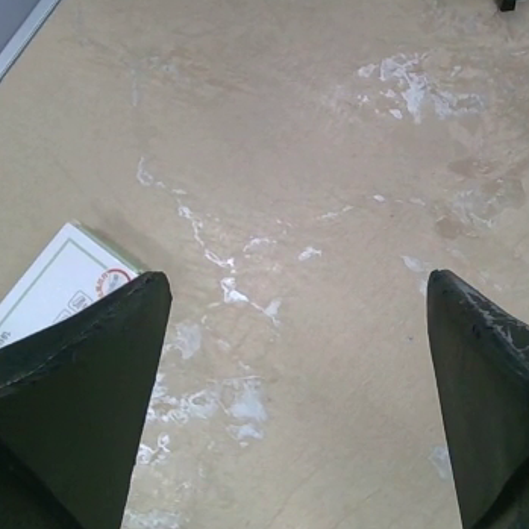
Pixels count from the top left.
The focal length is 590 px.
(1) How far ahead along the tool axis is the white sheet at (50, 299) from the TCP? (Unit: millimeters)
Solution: 77 millimetres
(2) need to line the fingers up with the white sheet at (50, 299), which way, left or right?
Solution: left
